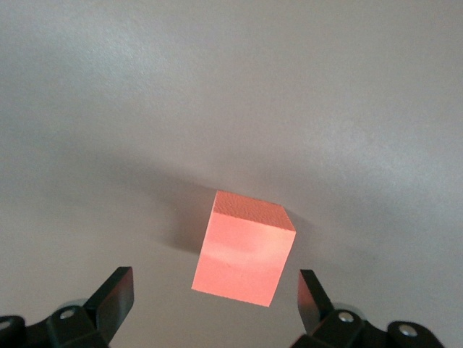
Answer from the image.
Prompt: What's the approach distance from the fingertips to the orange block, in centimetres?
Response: 3.1 cm

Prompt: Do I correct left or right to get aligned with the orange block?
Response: right

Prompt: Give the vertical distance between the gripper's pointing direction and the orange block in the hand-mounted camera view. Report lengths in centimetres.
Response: up 2.2 cm

